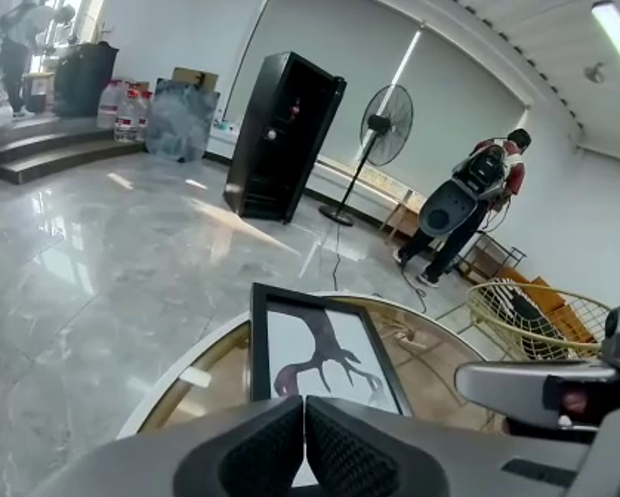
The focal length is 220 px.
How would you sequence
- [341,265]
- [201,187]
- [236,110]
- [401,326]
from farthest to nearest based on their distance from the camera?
[236,110]
[201,187]
[341,265]
[401,326]

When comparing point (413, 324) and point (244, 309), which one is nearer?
point (413, 324)

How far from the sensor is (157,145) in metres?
2.04

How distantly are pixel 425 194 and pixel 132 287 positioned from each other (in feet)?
10.46

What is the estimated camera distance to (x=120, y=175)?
4.561ft

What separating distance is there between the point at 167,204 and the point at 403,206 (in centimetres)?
215.2

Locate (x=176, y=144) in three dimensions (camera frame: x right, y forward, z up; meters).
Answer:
(-1.351, 2.051, 1.120)

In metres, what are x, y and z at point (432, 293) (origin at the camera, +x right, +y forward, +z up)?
(1.065, 1.768, -0.365)

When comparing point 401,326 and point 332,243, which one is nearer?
point 401,326

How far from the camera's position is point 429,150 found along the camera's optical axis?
260.9cm

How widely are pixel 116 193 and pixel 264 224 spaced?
100.6 cm

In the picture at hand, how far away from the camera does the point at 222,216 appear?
4.605ft

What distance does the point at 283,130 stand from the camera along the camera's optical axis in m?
1.38

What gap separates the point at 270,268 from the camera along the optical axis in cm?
111.5

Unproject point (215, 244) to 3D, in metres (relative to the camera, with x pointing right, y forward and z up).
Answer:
(-0.483, 1.095, 0.027)

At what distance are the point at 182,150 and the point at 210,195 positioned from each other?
95.6 cm

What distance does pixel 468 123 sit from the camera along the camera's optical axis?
7.854 ft

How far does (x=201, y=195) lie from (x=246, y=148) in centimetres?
49.4

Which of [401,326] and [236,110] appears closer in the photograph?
[401,326]

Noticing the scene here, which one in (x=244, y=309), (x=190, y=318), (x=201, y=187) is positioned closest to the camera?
(x=190, y=318)

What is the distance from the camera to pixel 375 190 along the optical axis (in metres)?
2.84

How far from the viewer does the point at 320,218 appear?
2178mm

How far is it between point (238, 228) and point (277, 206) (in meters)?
0.41
